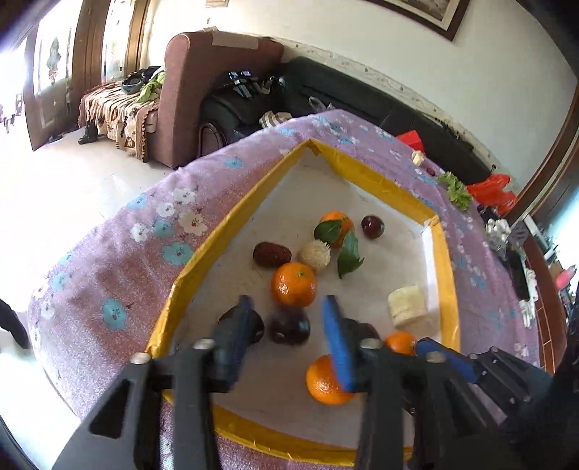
[request] The point at <394, 105> closer than 100 inches to the lens? Return a boolean.
[reply] true
[request] what is distance of the point at <405, 188> to the camera
Tell me briefly.
[reply] From the lens, the point at <405, 188> is about 15.4 inches away.
[request] camera to the point at <299, 95> distance pls
Tell me briefly.
[reply] In camera coordinates, the point at <299, 95> has a depth of 50.5 inches.
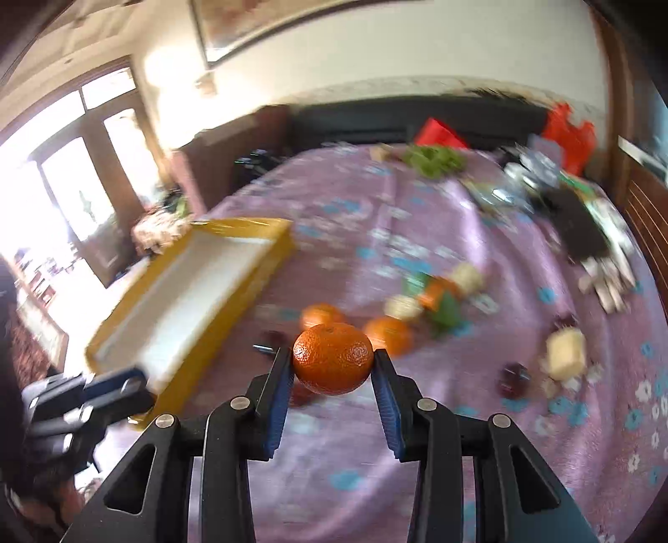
[request] The point at <237, 166> closer than 30 inches to the lens? Return a boolean.
[reply] false
[request] what is distance of the point at <494, 223> to the camera
Tell me briefly.
[reply] From the lens, the point at <494, 223> is about 11.9 inches away.
[request] camera to the point at <150, 109> distance pls
Tell me briefly.
[reply] In camera coordinates, the point at <150, 109> has a depth of 80.0 inches.
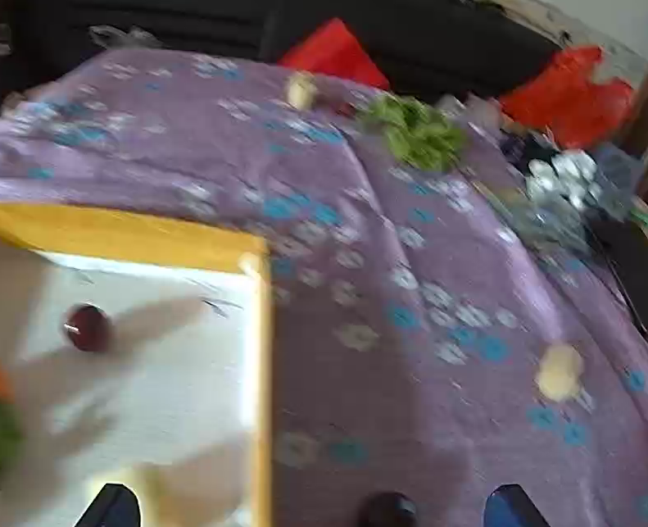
[request] The point at <72, 480> closer than 4.7 inches to the lens? Return a boolean.
[reply] false
[request] what is distance of the point at <524, 178> to the camera
Tell me briefly.
[reply] From the lens, the point at <524, 178> is about 24.8 inches away.
[request] camera to the point at <366, 470> distance pls
Tell me briefly.
[reply] In camera coordinates, the point at <366, 470> has a depth of 9.9 inches.
